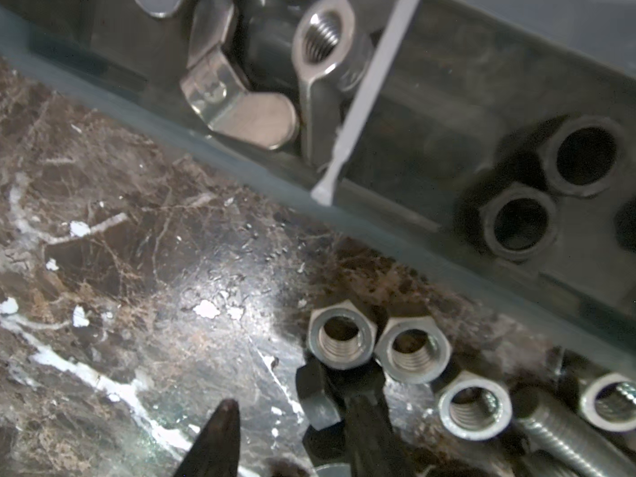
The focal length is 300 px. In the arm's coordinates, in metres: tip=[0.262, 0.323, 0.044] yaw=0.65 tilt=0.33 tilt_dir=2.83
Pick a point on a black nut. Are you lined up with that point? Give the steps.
Black nut: pixel (322, 409)
Where the gripper would land: (298, 385)
Offset right in the picture ≈ 0.009 m
Offset up in the picture ≈ -0.005 m
Picture right, in the arm's axes = (cos(yaw), sin(yaw)) = (cos(0.65), sin(0.65)) = (0.796, 0.605)
Picture up, in the arm's axes = (-sin(yaw), cos(yaw)) = (-0.605, 0.796)
Move = offset right * picture right + offset up * picture up = 0.009 * (0.796, 0.605) + (-0.005) * (-0.605, 0.796) = (0.010, 0.001) m
Goal = tip + move = (0.262, 0.323) + (0.010, 0.001) = (0.272, 0.324) m
Length of the move = sqrt(0.010^2 + 0.001^2) = 0.010 m
Lined up (within 0.02 m)? 0.010 < 0.02, so yes
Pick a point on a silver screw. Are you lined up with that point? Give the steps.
Silver screw: pixel (552, 426)
Where the gripper would land: (298, 385)
Offset right in the picture ≈ 0.084 m
Offset up in the picture ≈ -0.006 m
Picture right, in the arm's axes = (cos(yaw), sin(yaw)) = (cos(0.65), sin(0.65)) = (0.796, 0.605)
Picture up, in the arm's axes = (-sin(yaw), cos(yaw)) = (-0.605, 0.796)
Move = offset right * picture right + offset up * picture up = 0.084 * (0.796, 0.605) + (-0.006) * (-0.605, 0.796) = (0.070, 0.046) m
Goal = tip + move = (0.262, 0.323) + (0.070, 0.046) = (0.332, 0.369) m
Length of the move = sqrt(0.070^2 + 0.046^2) = 0.084 m
Lined up (within 0.02 m)? 0.084 >= 0.02, so no
